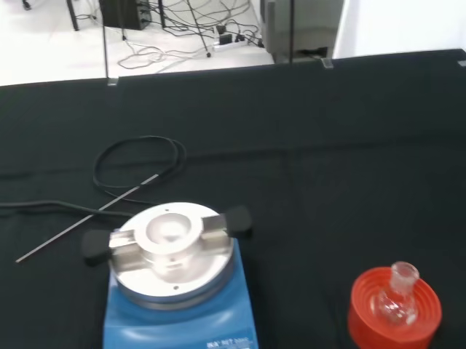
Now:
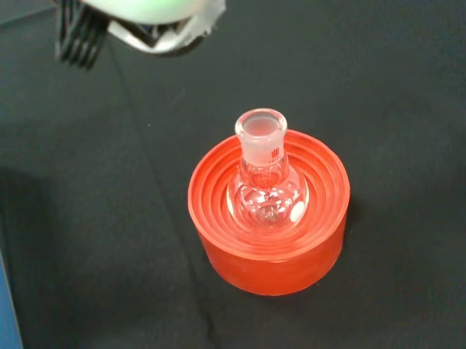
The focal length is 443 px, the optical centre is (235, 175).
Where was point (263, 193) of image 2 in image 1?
[395, 304]
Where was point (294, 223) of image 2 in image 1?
[408, 325]
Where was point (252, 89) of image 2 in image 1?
[382, 237]
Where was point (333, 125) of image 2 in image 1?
[431, 274]
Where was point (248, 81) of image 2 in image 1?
[380, 231]
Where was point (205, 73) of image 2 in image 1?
[353, 218]
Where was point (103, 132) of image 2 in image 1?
[289, 240]
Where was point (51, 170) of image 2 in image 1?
[258, 254]
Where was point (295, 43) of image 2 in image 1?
[412, 215]
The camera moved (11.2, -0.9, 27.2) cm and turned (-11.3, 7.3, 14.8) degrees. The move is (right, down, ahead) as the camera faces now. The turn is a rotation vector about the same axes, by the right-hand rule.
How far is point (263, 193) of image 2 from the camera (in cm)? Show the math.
In image 1: (395, 304)
Lens distortion: small
Corrected for the turn = (395, 304) rotated by (11.3, -7.3, -14.8) degrees = (345, 176)
Disparity in x = 345 - 263 = 82 px
Pixels from centre = 345 - 235 = 110 px
Depth = (focal length * move right - pixels from centre * move ahead) / disparity = (443 * 11.2 - 110 * 27.2) / 82 = (4961.6 - 2992) / 82 = 1969.6 / 82 = 24.0 cm
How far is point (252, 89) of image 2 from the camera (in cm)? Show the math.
In image 1: (382, 237)
Lens distortion: small
Corrected for the turn = (382, 237) rotated by (11.3, -7.3, -14.8) degrees = (321, 118)
Disparity in x = 321 - 252 = 69 px
Pixels from centre = 321 - 235 = 86 px
Depth = (focal length * move right - pixels from centre * move ahead) / disparity = (443 * 11.2 - 86 * 27.2) / 69 = (4961.6 - 2339.2) / 69 = 2622.4 / 69 = 38.0 cm
